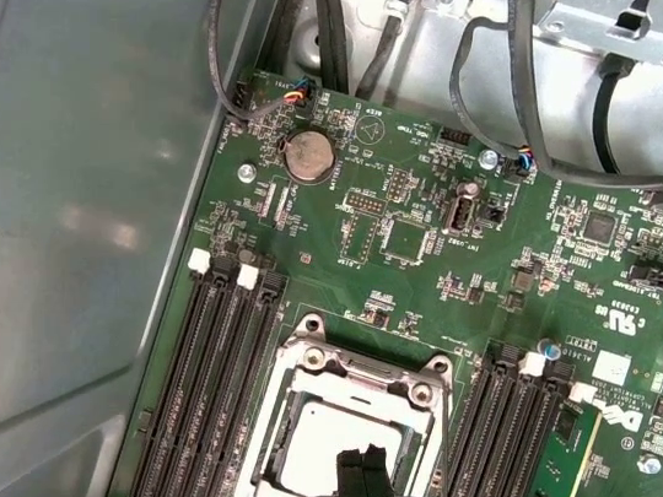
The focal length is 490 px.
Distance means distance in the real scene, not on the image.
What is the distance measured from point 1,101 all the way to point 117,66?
0.132 ft

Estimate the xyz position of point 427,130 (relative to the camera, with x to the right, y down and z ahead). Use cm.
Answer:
(4.0, -4.9, 20.5)

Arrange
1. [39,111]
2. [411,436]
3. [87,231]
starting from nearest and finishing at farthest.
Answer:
[39,111], [87,231], [411,436]

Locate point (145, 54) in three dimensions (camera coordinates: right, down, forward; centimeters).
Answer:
(-5.3, -5.5, 13.9)

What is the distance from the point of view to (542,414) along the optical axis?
196mm

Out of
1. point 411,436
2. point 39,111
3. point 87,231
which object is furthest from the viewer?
point 411,436

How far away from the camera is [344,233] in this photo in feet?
0.672

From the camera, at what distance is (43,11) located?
96 mm

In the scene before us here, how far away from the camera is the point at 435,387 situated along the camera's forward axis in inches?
7.69

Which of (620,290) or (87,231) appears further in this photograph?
(620,290)

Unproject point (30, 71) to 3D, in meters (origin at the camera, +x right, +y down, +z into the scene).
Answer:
(-0.061, -0.036, 0.097)

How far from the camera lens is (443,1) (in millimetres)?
217

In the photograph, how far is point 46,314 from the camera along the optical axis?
12.8 cm

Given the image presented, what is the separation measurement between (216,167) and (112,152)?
0.237ft

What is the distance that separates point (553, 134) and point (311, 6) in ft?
0.401

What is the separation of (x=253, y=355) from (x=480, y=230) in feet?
0.354

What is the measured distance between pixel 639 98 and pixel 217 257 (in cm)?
19.1

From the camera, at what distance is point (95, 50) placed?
4.58 inches

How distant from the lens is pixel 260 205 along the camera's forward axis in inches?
8.15

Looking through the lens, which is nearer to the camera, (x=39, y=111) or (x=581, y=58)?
(x=39, y=111)

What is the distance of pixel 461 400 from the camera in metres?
0.200

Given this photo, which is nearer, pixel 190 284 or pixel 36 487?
pixel 36 487

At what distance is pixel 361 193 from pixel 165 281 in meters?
0.090
